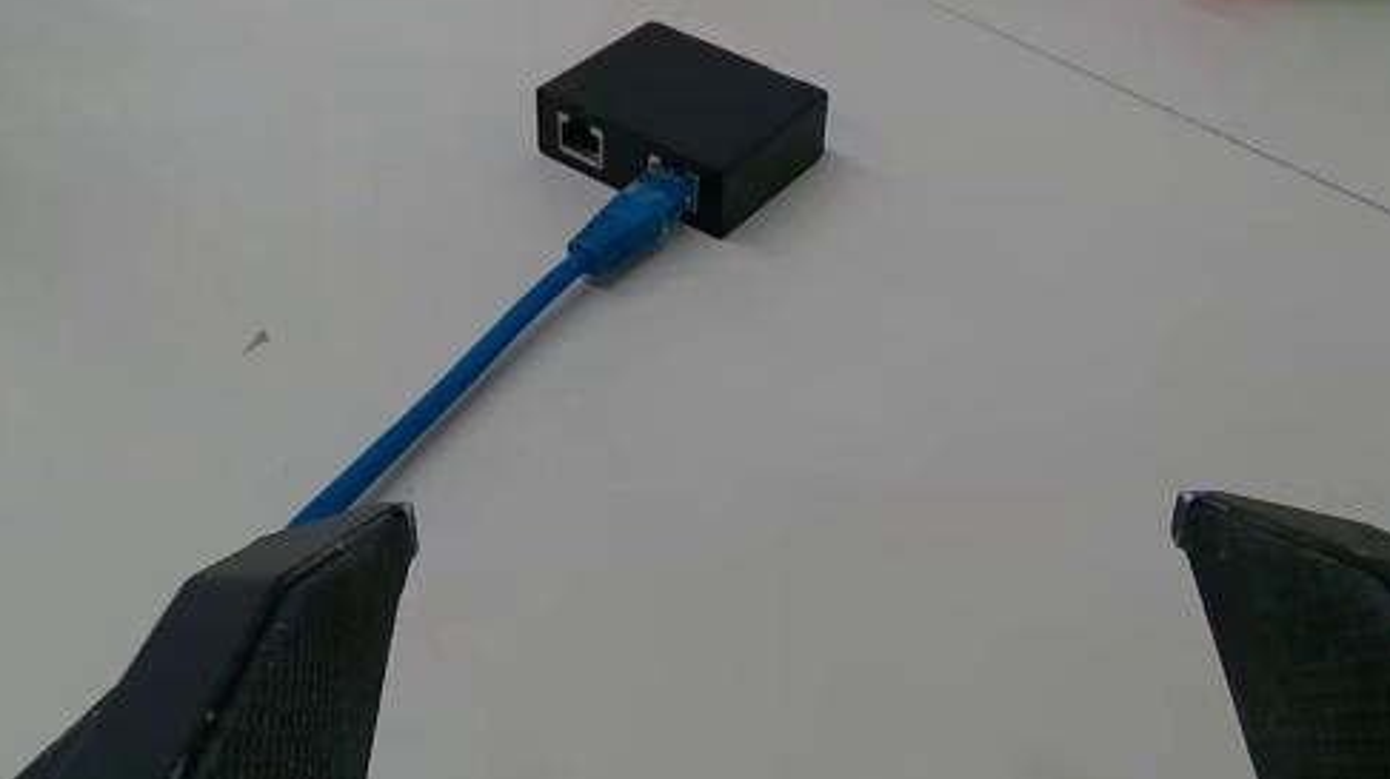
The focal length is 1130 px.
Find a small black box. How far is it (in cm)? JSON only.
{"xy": [672, 104], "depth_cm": 25.3}
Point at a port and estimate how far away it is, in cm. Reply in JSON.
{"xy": [580, 141], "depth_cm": 25.8}
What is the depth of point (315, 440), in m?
0.204
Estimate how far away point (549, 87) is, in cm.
25.6
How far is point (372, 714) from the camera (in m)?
0.092
